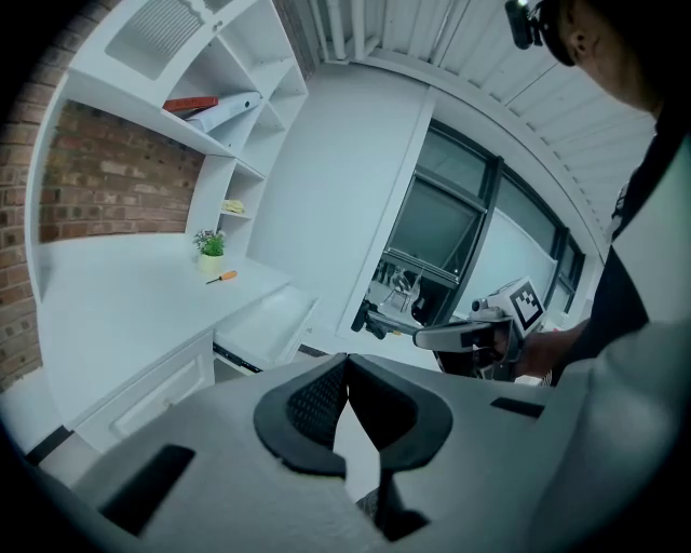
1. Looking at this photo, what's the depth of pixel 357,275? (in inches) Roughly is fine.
around 48 in
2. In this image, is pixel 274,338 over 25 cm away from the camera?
yes
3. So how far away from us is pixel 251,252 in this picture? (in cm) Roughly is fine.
around 124 cm
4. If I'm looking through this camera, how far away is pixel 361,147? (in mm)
around 1041 mm
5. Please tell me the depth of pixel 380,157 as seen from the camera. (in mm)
around 1049 mm
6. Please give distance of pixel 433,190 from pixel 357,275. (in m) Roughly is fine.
around 1.14 m
